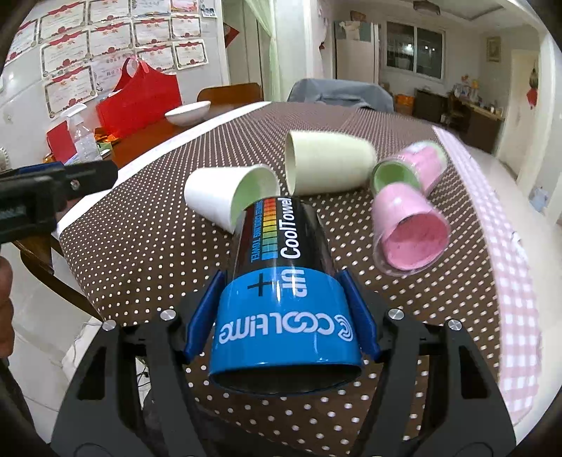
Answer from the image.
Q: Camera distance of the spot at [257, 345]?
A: 0.061 m
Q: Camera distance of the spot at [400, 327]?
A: 0.062 m
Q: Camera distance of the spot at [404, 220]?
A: 0.154 m
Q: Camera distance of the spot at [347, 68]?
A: 2.956 m
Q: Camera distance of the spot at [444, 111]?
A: 3.102 m
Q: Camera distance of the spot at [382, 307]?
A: 0.076 m
